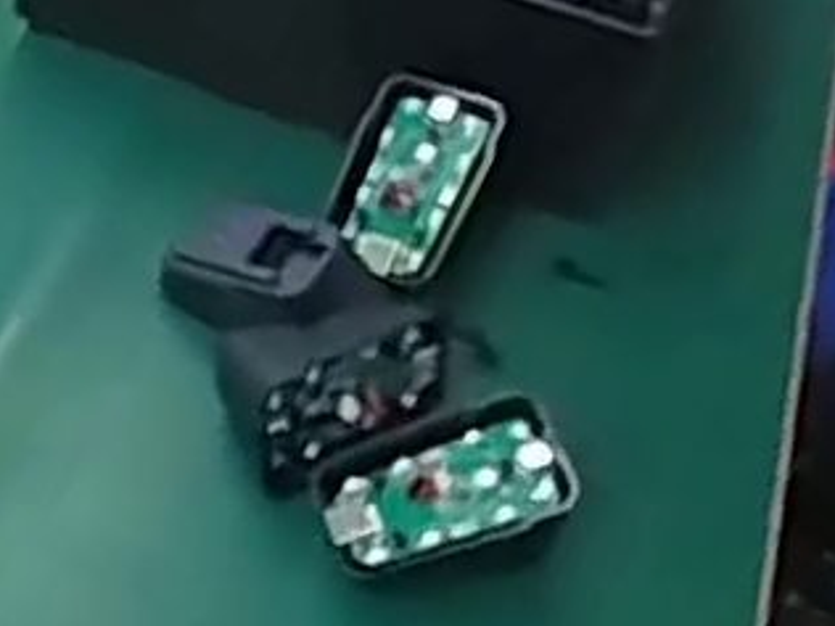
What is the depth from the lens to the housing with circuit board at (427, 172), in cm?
61.6
